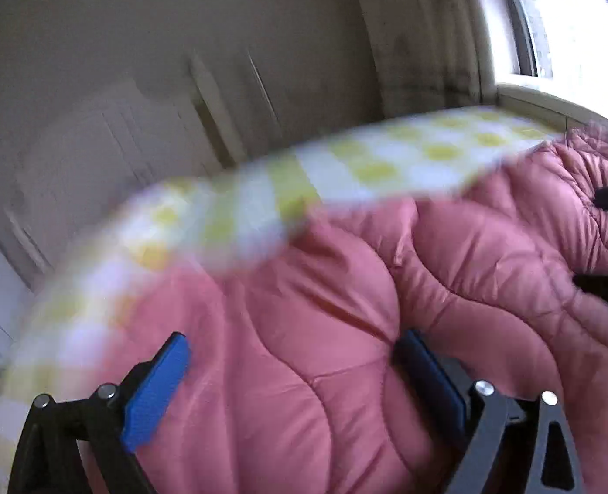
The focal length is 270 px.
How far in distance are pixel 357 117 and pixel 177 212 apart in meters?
1.18

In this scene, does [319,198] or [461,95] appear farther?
[461,95]

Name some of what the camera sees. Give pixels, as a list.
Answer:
- bright window (575, 39)
- pink quilted padded coat (383, 304)

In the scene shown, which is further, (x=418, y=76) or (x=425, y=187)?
(x=418, y=76)

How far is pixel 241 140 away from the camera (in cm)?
132.7

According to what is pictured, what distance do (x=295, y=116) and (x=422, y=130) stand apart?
964 mm

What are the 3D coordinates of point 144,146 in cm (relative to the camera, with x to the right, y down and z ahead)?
(-86.4, -56.5, 122.5)

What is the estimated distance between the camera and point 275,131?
133.1cm

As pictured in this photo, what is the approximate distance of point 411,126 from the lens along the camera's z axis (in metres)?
0.53

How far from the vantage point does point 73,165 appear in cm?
113.5

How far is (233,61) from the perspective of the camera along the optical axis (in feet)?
3.57

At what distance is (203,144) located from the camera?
4.266 feet

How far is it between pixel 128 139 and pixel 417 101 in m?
1.44

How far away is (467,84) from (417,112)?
1.166 feet

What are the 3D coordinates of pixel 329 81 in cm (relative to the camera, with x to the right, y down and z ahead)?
(13.8, -86.2, 121.8)

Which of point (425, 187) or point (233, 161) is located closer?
point (425, 187)

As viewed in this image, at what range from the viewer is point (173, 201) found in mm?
543

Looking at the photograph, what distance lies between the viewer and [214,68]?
1.09 m
